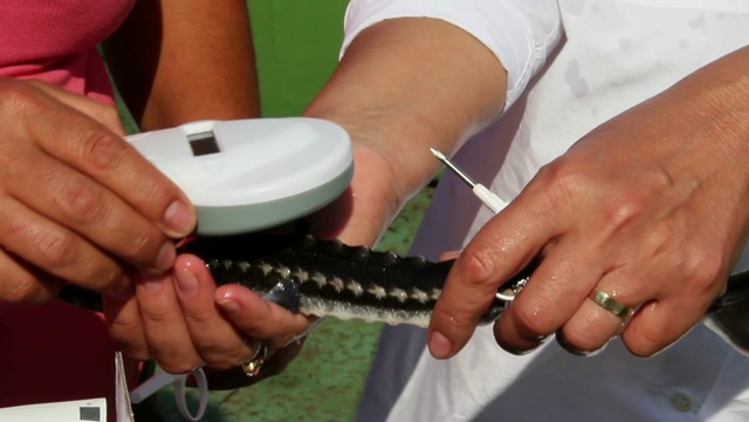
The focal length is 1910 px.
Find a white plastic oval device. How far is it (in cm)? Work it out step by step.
Location: (253, 169)
Endpoints: (126, 138), (351, 171)
Span in the image = sqrt((351 - 126)**2 + (171 - 138)**2) = 227 px
Physical span ~ 10.7 cm
Distance = focal length * physical span / span in the image = 1910 * 10.7 / 227 = 90.0 cm
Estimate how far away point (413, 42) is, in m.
1.13
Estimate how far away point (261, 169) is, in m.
0.90
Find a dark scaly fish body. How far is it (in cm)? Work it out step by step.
Location: (323, 277)
Endpoints: (67, 287), (520, 284)
Span in the image = sqrt((520 - 67)**2 + (287 - 284)**2) = 453 px
Physical span ~ 22.6 cm
Distance = focal length * physical span / span in the image = 1910 * 22.6 / 453 = 95.3 cm
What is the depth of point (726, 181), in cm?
91.1
